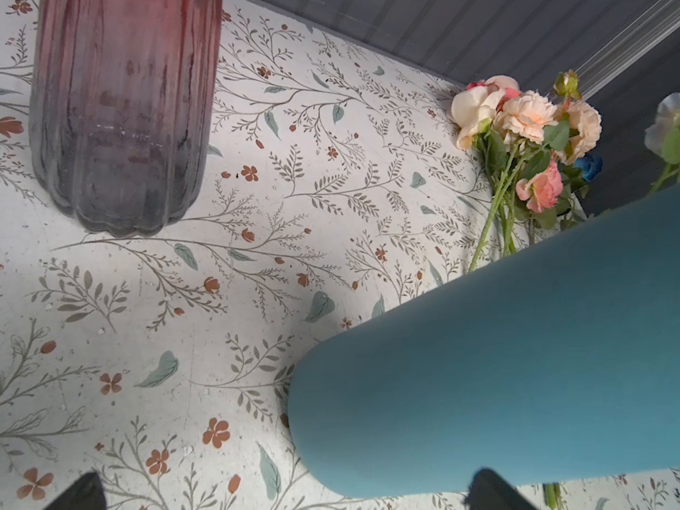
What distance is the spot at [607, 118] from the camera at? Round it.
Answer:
73 cm.
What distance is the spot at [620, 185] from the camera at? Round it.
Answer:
70 cm.
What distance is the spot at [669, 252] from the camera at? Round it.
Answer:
11 cm.
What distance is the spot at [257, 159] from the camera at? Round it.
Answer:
33 cm.
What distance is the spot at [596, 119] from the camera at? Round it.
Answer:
53 cm.
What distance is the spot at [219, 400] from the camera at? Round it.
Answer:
22 cm.
